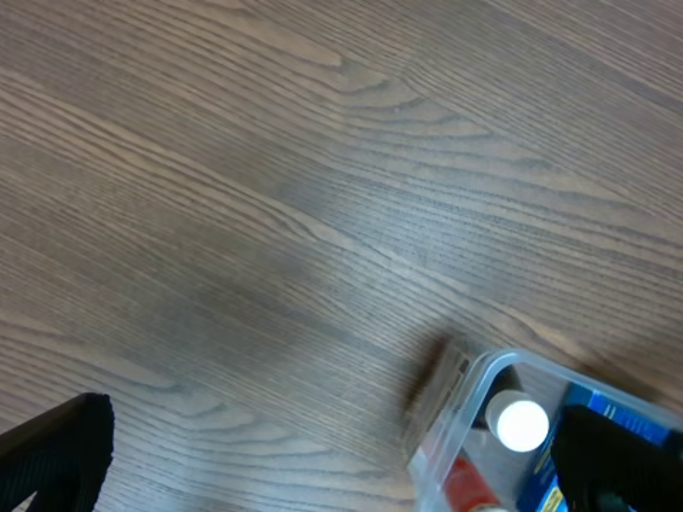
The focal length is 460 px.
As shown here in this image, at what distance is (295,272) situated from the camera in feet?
1.180

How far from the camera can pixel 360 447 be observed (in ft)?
1.215

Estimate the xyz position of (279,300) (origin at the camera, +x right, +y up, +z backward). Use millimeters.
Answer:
(-48, -35, -360)

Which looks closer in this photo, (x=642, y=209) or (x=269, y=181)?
(x=269, y=181)

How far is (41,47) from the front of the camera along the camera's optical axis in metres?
0.337

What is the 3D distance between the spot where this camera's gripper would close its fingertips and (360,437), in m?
0.297

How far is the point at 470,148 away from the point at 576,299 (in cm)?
15.2

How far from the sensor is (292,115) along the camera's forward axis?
35.4 cm

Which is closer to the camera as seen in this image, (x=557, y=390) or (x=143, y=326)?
(x=143, y=326)

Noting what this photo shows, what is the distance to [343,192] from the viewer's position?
0.360 meters

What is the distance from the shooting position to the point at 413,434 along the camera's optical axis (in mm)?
363

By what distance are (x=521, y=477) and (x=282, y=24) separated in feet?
1.302

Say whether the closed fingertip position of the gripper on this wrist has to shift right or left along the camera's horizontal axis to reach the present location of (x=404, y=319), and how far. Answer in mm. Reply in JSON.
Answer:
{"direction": "right", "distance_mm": 53}

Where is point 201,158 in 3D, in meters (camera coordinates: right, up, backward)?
(-0.107, 0.074, -0.350)

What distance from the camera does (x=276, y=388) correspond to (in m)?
0.362

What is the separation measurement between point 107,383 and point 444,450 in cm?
25.4

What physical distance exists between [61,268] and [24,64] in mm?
154

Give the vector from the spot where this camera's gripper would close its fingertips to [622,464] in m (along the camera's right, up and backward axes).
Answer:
(0.048, 0.000, 0.020)

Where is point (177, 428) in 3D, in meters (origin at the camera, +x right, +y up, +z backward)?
(-0.129, -0.135, -0.357)

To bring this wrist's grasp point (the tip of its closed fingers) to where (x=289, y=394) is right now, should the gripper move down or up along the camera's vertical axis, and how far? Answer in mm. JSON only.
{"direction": "down", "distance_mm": 75}

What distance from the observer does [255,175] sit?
354 mm

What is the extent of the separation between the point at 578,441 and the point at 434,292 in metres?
0.284

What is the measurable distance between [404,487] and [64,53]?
16.85 inches

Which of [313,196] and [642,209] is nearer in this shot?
[313,196]

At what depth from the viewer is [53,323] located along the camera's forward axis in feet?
1.134
